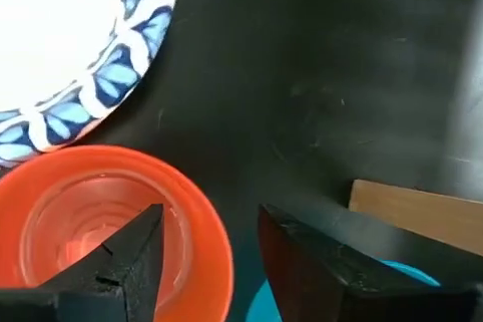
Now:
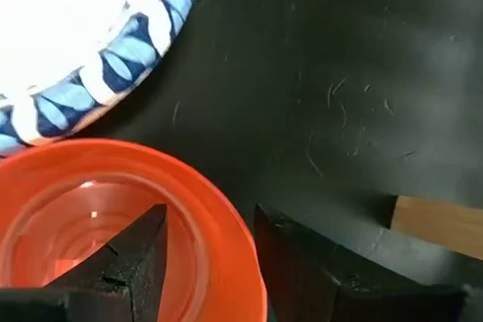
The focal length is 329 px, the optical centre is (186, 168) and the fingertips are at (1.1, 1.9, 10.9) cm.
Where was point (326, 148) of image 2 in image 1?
[291, 142]
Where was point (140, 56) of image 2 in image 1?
[125, 79]
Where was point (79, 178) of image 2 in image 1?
[83, 174]
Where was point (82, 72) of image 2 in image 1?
[80, 93]
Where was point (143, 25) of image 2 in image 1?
[126, 54]
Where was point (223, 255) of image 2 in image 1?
[204, 241]
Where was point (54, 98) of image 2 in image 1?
[59, 115]
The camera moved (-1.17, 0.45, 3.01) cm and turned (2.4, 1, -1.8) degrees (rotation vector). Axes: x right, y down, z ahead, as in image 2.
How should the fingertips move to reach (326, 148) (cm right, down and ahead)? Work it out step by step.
Same point in image 1: (291, 142)
Lens distortion: small
With the camera's turn undone = (291, 142) rotated by (-2.4, -1, 1.8) degrees = (285, 159)
Parallax in x = 285 - 326 = -41 px
Pixels from centre = 285 - 186 = 99 px
Depth = (focal length × move right - pixels from centre × move ahead) / parallax = (329 × (-1.17) - 99 × 3.01) / (-41) = (-384.93 - 297.99) / (-41) = -682.92 / (-41) = 16.7 cm
Right of the camera = (x - centre x) × depth / focal length = (326 - 186) × 16.7 / 329 = 7.1 cm
Down from the camera = (y - centre y) × depth / focal length = (148 - 168) × 16.7 / 329 = -1.0 cm
Offset = (right, down, depth) - fingertips = (7.1, -1.0, 16.7) - (1.1, 1.9, 10.9) = (6.0, -2.9, 5.8) cm
Between the fingers? no
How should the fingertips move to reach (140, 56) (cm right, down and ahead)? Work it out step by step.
Same point in image 1: (125, 79)
Lens distortion: small
With the camera's turn undone = (125, 79) rotated by (-2.4, -1, 1.8) degrees = (122, 91)
Parallax in y = 91 - 56 = 35 px
Pixels from centre = 91 - 168 = -77 px
Depth = (focal length × move down - pixels from centre × move ahead) / parallax = (329 × 0.45 - (-77) × 3.01) / 35 = (148.05 - (-231.77)) / 35 = 379.82 / 35 = 10.9 cm
Right of the camera = (x - centre x) × depth / focal length = (140 - 186) × 10.9 / 329 = -1.5 cm
Down from the camera = (y - centre y) × depth / focal length = (56 - 168) × 10.9 / 329 = -3.7 cm
Offset = (right, down, depth) - fingertips = (-1.5, -3.7, 10.9) - (1.1, 1.9, 10.9) = (-2.6, -5.6, 0.0) cm
Between the fingers? no
